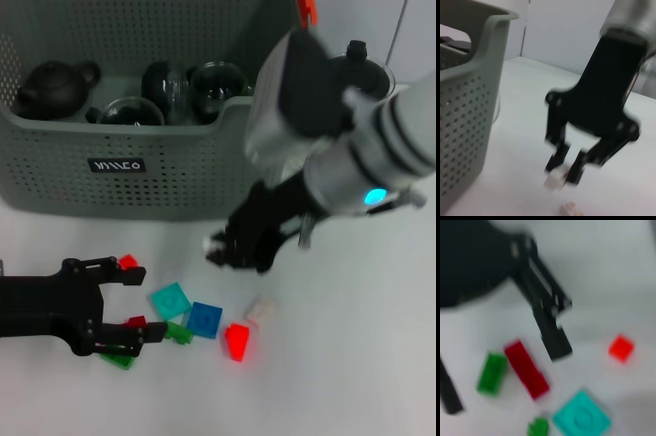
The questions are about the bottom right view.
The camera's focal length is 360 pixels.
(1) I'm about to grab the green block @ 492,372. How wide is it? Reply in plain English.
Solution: About 0.7 inches.
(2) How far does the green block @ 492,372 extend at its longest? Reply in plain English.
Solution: Maybe 1.4 inches.
